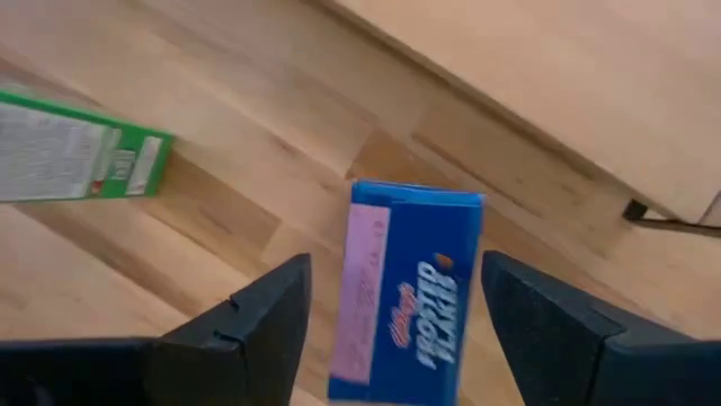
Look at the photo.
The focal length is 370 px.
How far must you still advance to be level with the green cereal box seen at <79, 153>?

62 millimeters

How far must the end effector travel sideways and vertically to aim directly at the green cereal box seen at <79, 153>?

left by 138 millimeters, up by 20 millimeters

